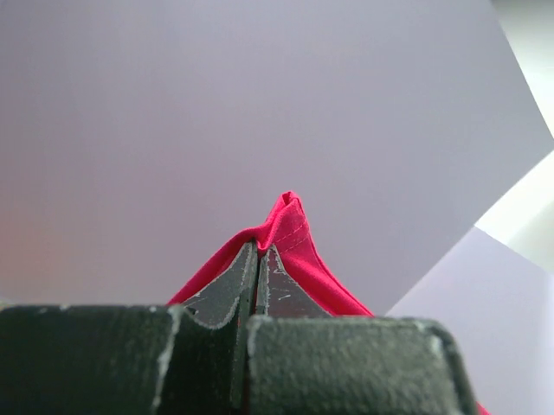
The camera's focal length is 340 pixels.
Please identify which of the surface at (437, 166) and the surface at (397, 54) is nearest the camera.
The surface at (397, 54)
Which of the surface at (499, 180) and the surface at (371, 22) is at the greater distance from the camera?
The surface at (499, 180)
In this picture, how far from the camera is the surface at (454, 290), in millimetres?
913 millimeters
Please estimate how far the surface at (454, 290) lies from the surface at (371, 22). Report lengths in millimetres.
703 millimeters
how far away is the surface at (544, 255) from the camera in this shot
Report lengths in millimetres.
924 millimeters
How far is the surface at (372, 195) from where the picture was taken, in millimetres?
868 millimeters
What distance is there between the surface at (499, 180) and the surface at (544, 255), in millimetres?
239 millimeters
